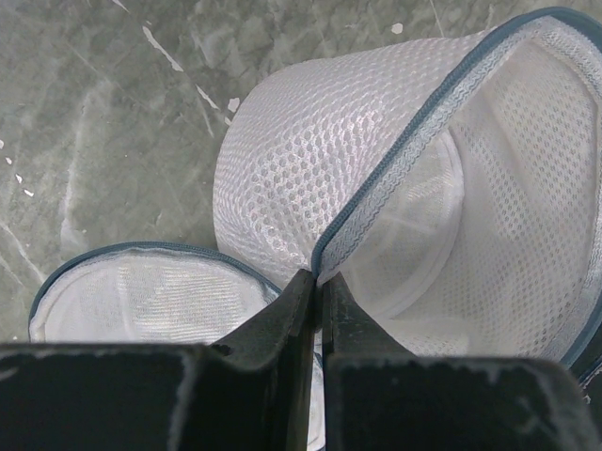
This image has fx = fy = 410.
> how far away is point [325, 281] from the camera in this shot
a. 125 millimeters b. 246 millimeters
a
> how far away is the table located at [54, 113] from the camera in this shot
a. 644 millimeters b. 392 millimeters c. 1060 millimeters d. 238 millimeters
d
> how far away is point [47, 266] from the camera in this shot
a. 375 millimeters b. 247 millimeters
b
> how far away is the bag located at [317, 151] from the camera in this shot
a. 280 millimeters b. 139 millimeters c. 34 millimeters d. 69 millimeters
b
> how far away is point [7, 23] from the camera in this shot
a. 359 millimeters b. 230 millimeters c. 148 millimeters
b
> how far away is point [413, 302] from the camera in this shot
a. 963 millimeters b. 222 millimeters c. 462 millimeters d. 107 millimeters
b
